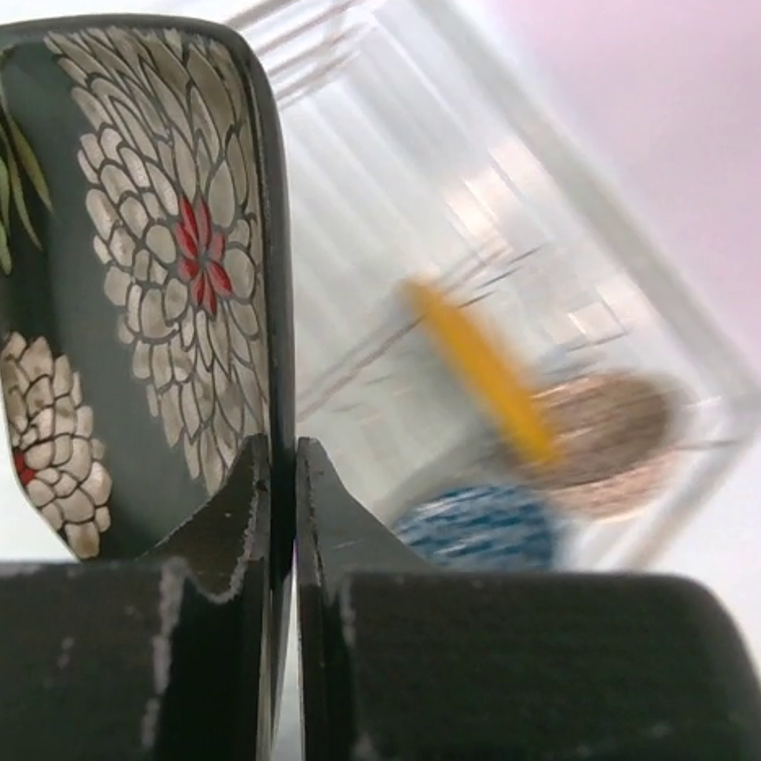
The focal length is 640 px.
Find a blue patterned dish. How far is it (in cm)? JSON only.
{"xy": [476, 528], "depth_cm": 42.2}
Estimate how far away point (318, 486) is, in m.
0.11
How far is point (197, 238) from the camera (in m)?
0.17
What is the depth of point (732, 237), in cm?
49.1
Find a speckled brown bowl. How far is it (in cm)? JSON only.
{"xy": [615, 419], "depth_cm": 41.8}
